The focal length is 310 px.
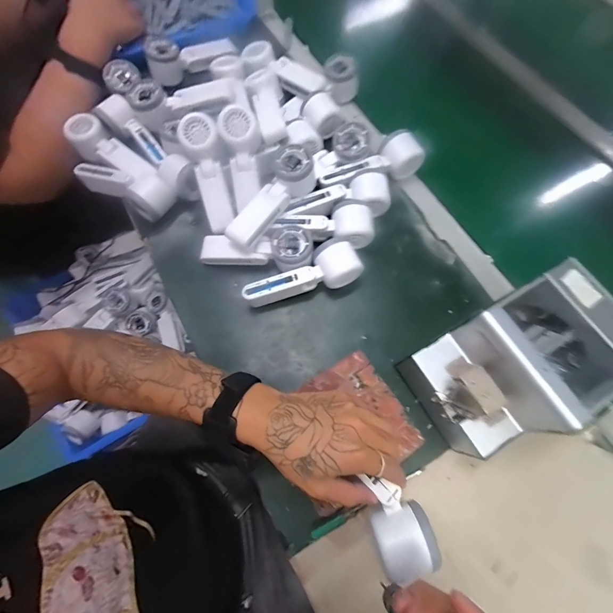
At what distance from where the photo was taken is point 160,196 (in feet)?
1.582

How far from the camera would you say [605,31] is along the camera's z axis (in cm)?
84.1

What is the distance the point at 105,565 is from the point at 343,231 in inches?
16.78

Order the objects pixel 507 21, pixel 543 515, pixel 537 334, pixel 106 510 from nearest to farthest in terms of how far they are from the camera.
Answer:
pixel 106 510 < pixel 537 334 < pixel 543 515 < pixel 507 21

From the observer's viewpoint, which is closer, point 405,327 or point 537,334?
point 537,334

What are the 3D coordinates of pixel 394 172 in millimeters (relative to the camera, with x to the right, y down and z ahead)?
(139, -213, 497)

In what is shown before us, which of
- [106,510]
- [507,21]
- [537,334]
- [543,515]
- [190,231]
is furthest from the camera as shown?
[507,21]

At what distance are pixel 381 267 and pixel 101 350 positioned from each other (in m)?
0.375

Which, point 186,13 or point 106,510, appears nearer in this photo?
point 106,510

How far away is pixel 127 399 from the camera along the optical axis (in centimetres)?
31.4

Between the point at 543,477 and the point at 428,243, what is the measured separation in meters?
0.333

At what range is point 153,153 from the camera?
49.5cm

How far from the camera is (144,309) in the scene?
0.720 metres

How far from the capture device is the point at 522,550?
13.95 inches

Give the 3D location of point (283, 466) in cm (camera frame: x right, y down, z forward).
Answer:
(-2.1, 14.5, 28.5)

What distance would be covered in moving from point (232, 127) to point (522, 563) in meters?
0.650

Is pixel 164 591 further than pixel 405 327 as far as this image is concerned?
No

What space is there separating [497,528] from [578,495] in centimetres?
10.4

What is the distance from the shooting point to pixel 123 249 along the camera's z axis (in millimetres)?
740

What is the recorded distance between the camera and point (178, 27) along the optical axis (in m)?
0.599

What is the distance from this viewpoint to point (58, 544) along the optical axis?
0.224 m

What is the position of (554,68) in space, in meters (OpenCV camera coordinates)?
(0.749, -0.719, 0.948)

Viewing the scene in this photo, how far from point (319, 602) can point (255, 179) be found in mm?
536
